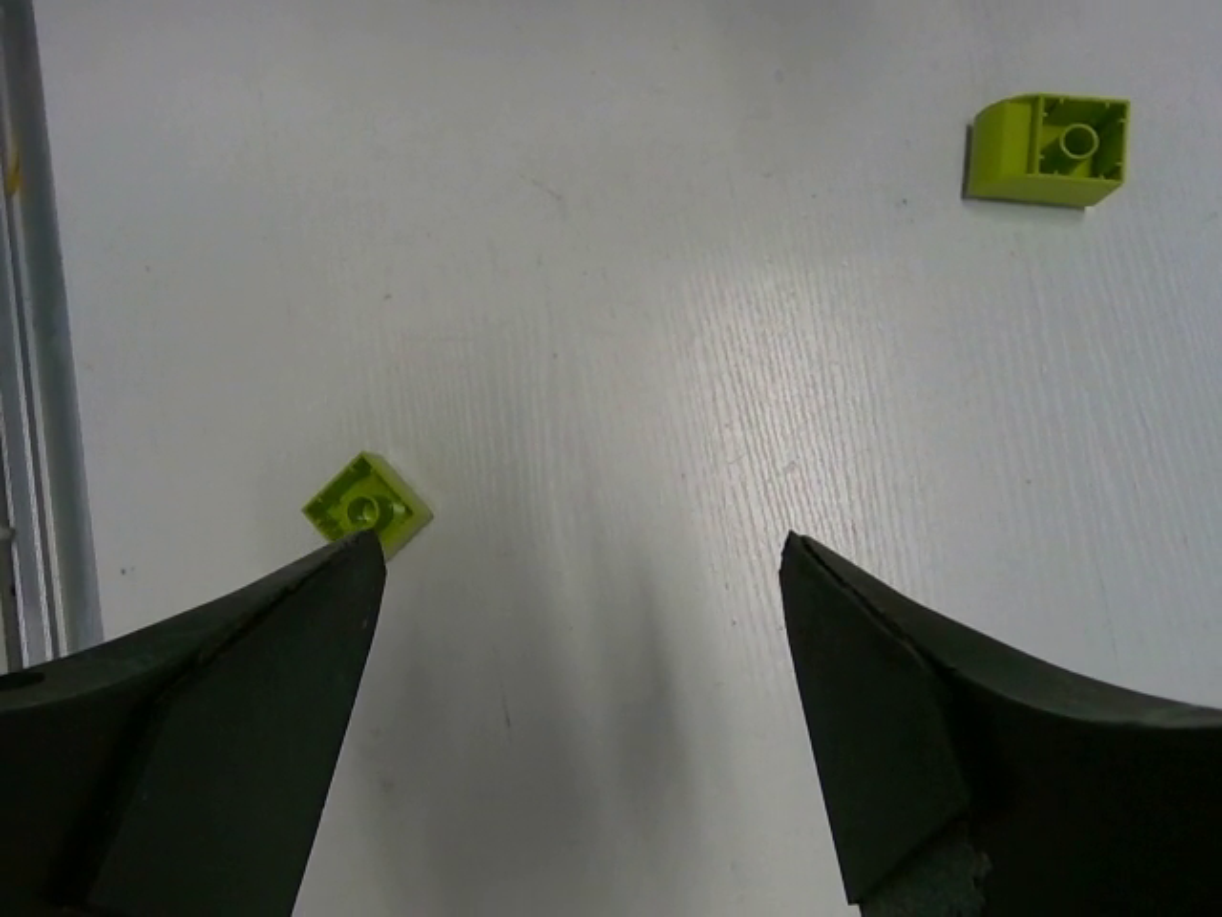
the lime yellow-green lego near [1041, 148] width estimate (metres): 0.037
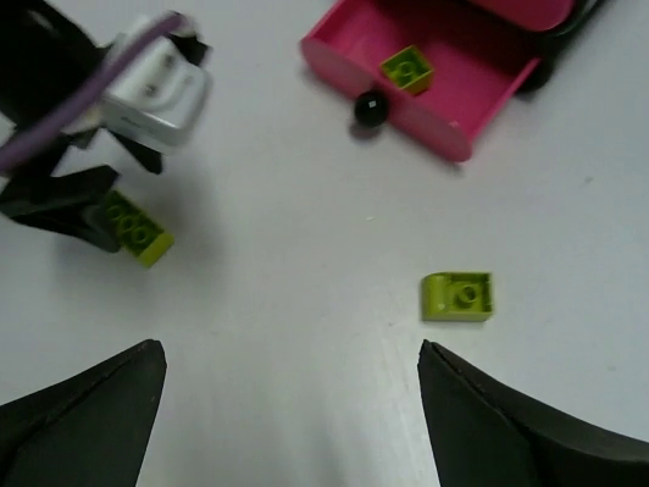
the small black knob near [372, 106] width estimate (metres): 0.028
